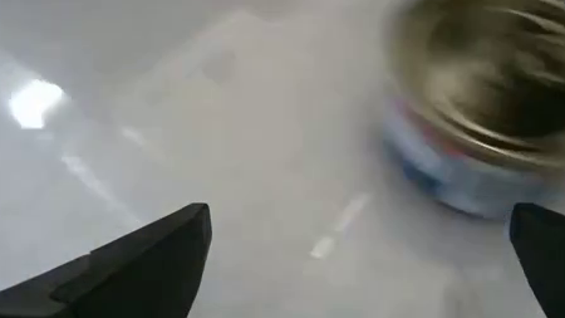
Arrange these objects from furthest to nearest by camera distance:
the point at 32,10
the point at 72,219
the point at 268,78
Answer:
the point at 32,10 → the point at 268,78 → the point at 72,219

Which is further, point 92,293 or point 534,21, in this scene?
point 534,21

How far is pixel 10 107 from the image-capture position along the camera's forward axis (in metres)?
0.190

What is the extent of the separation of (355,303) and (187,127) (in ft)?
0.324

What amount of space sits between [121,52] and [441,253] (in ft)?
0.562

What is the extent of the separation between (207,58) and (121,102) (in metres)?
0.044

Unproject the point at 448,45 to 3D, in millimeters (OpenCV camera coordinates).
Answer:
(58, -39, 135)

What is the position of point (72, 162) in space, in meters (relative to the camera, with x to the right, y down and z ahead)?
(-0.084, 0.001, 0.172)

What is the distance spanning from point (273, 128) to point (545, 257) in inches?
4.47

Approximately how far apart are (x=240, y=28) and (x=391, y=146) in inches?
3.94

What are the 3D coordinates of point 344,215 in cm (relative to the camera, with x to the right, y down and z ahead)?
(2.4, 2.1, 15.1)

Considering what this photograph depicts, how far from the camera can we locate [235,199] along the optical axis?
158 millimetres

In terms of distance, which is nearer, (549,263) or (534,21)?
(549,263)

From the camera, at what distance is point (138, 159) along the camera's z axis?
6.74 inches

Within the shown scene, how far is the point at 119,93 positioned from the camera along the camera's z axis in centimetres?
19.0

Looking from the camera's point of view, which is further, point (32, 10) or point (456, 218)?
point (32, 10)

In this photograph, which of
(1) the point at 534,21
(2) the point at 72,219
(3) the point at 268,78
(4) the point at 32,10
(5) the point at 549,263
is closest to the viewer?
(5) the point at 549,263

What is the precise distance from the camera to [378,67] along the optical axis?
0.620 ft

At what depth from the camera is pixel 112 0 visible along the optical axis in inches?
8.90

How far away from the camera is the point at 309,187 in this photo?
0.158 meters

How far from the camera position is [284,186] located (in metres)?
0.160

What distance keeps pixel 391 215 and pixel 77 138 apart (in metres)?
0.132

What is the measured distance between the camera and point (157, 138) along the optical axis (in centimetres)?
17.5
